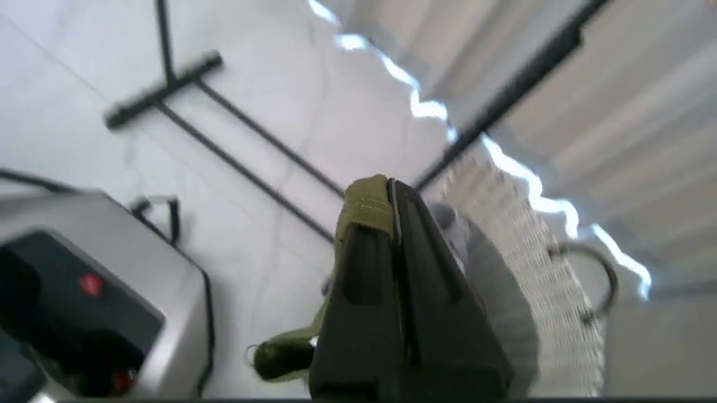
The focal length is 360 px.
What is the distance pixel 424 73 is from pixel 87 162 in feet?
3.729

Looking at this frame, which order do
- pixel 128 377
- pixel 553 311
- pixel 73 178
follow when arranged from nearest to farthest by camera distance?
pixel 128 377
pixel 553 311
pixel 73 178

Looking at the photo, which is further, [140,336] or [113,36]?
[113,36]

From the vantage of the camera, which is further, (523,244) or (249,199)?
(249,199)

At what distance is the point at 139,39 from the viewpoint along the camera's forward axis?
111.4 centimetres

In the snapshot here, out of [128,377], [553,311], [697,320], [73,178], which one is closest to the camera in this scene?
[128,377]

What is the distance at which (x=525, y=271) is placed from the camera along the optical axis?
78.7 cm

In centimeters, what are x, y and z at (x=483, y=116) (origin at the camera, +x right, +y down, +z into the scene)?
(21.6, -14.4, 61.0)

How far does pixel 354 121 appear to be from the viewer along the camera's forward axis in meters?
1.281

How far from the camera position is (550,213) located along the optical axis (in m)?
1.419

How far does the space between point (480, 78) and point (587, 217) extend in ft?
2.225

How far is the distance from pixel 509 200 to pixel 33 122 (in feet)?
3.831

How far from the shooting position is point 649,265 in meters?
1.365

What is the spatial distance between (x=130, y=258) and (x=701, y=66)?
140.7cm

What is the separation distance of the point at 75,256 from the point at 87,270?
31 millimetres

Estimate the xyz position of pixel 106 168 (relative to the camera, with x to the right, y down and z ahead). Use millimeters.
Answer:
(-637, -86, 916)

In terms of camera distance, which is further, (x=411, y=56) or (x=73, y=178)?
(x=411, y=56)

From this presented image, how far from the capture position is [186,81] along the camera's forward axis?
1088 mm

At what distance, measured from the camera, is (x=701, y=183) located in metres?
1.083

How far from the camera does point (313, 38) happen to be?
1382 mm

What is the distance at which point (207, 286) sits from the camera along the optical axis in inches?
25.78

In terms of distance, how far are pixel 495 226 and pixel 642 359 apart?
2.557 feet

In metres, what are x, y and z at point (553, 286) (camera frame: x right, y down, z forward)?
(0.404, 0.171, 0.730)
